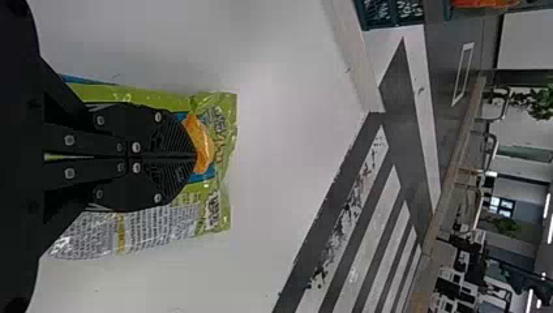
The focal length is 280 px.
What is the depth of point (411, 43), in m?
2.979
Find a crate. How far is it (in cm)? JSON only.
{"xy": [369, 16], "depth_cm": 56.1}
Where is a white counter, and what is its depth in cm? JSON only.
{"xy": [281, 162], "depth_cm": 46.4}
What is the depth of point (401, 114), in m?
3.128
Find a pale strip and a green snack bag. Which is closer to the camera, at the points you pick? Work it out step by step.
Pale strip: at (351, 55), depth ~ 54.7 cm
Green snack bag: at (222, 118), depth ~ 31.5 cm
Comparison: 31.5 < 54.7
Closer to the camera: green snack bag
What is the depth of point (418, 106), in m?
3.569
